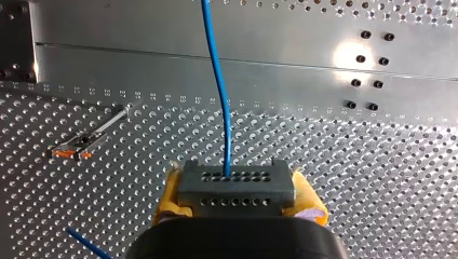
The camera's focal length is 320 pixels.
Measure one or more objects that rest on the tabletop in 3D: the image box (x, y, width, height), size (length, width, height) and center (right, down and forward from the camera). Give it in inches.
1. metal toggle clamp: [44, 106, 85, 55], [1.5, 0.7, 6.4], [-5.6, -0.1, 14.4] in

